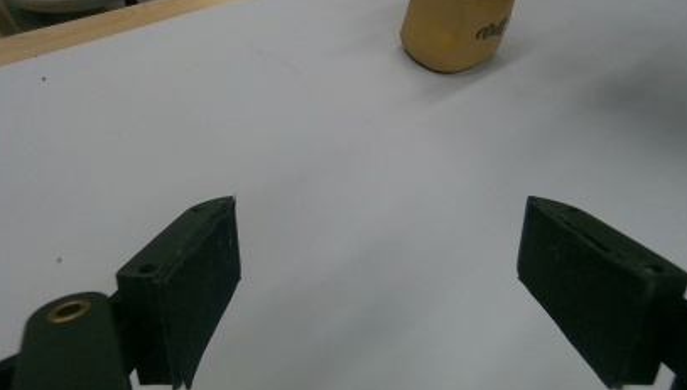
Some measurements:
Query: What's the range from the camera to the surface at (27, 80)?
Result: approximately 277 millimetres
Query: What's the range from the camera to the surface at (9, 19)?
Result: approximately 1339 millimetres
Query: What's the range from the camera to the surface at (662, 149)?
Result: approximately 247 millimetres
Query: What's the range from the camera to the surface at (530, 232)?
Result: approximately 92 millimetres
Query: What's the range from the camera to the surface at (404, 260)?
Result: approximately 191 millimetres
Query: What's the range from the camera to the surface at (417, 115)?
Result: approximately 262 millimetres
